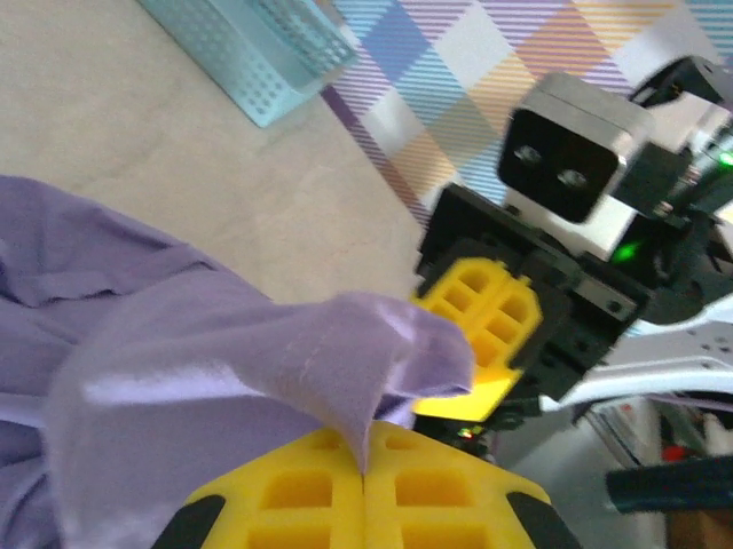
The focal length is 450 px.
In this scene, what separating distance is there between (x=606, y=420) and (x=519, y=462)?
34.8cm

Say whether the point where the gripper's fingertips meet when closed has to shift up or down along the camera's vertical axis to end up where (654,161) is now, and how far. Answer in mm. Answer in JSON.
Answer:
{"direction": "up", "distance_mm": 72}

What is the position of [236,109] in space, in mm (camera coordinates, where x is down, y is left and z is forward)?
(-216, 159, 578)

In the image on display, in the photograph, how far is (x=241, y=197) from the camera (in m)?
0.519

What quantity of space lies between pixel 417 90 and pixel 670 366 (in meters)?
0.530

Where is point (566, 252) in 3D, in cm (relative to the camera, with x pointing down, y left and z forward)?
(-1.1, -9.4, 20.3)

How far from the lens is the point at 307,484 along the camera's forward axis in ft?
0.238

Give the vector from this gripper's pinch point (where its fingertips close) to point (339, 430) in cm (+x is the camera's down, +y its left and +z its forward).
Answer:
(-0.7, 0.5, -1.0)

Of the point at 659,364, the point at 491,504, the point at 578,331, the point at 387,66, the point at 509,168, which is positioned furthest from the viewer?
the point at 387,66

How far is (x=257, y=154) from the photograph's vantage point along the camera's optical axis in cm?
56.7

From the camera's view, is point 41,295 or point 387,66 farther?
point 387,66

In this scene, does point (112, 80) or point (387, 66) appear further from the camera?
point (387, 66)

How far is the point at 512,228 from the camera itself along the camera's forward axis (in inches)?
7.65

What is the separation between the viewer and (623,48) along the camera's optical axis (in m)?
0.574

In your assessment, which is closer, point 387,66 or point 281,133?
point 281,133

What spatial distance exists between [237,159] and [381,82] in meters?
0.330

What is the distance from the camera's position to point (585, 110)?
146 millimetres

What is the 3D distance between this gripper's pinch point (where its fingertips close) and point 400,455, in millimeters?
20

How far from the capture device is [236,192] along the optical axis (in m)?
0.518

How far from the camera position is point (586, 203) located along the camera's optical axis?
164 mm

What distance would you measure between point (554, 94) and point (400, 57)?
631 mm

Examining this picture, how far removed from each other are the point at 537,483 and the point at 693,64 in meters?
0.601

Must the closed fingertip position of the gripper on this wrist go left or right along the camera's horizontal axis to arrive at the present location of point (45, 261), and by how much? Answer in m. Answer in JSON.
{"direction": "left", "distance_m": 0.246}

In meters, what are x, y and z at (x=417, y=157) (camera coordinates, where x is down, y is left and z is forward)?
(-0.205, -0.099, 0.775)

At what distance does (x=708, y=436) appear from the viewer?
1165 millimetres

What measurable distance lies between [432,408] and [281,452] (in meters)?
0.100

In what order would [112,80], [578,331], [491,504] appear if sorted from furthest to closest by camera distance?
1. [112,80]
2. [578,331]
3. [491,504]
